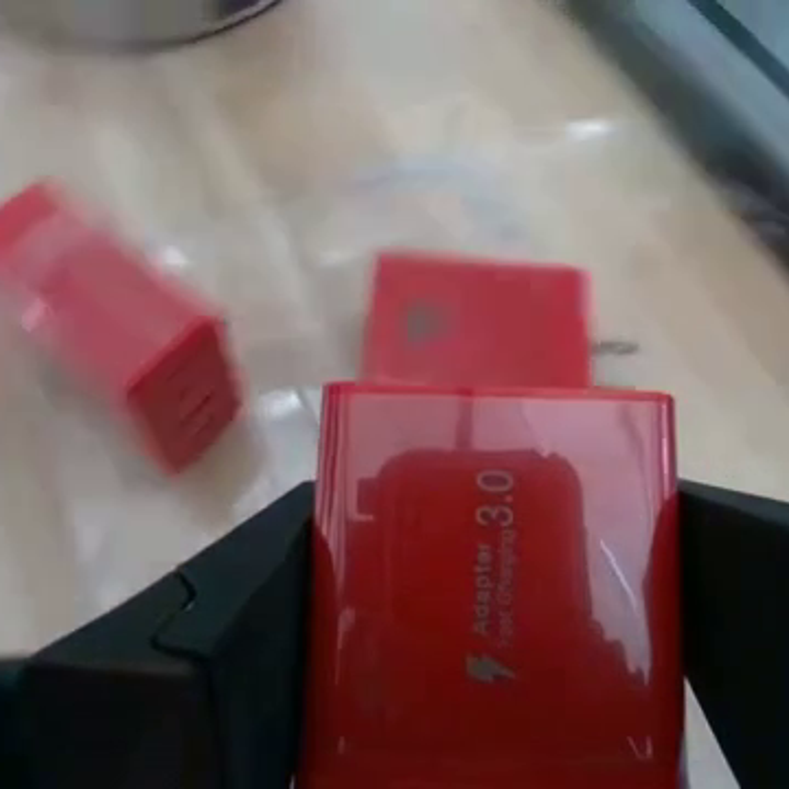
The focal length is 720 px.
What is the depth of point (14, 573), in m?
0.169
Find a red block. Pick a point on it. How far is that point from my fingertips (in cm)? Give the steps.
Where the fingertips would meet: pixel (491, 515), depth ≈ 10.9 cm
Red block: pixel (126, 327), depth ≈ 14.6 cm
Ahead = object depth - fingertip depth = 14.6 - 10.9 = 3.7 cm
Right of the fingertips ≈ -7.1 cm
Down from the fingertips ≈ -3.2 cm
Straight-line distance = sqrt(ahead^2 + right^2 + down^2) = sqrt(3.7^2 + (-7.1)^2 + (-3.2)^2) = 8.6 cm
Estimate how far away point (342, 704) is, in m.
0.078
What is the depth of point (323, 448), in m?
0.088
